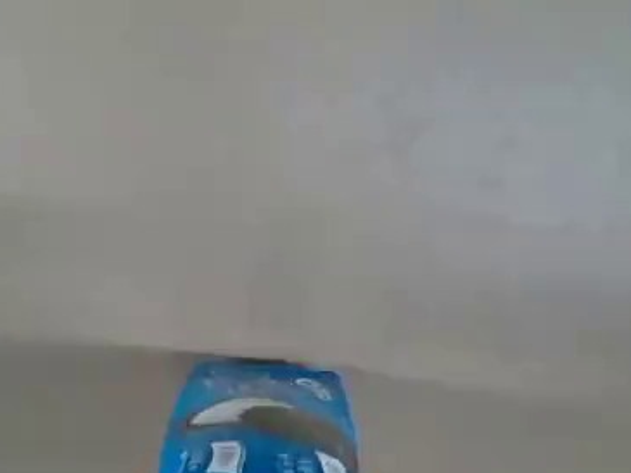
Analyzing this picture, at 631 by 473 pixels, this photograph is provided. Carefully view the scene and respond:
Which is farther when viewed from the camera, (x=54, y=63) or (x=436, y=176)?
(x=436, y=176)

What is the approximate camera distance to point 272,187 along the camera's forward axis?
0.971 feet

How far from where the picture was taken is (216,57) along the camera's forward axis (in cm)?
28.8

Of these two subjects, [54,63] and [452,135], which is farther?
[452,135]

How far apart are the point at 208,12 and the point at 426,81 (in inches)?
3.89

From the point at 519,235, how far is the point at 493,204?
2.0 centimetres

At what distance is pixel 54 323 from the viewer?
0.286m

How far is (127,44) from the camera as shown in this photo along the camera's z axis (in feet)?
0.925

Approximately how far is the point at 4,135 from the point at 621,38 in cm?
27.6

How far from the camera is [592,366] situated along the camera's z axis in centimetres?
32.7

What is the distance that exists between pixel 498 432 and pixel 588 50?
18.4 cm

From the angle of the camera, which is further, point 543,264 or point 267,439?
point 543,264

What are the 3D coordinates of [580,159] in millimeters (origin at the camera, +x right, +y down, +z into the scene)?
(123, -36, 317)

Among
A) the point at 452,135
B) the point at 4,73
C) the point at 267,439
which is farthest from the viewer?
the point at 452,135

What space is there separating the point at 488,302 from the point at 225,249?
0.411 feet

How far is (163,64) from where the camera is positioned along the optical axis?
0.285 m

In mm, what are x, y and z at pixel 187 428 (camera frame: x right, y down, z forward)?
(-26, 40, 135)

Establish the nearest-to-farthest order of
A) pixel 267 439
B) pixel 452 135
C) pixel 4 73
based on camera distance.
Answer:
pixel 267 439, pixel 4 73, pixel 452 135

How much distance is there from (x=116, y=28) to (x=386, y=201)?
0.448ft

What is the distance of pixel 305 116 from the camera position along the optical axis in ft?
0.970

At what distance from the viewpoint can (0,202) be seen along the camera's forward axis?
279mm

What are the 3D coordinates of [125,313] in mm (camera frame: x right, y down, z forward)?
(-84, 34, 291)

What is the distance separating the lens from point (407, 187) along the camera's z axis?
30.5cm
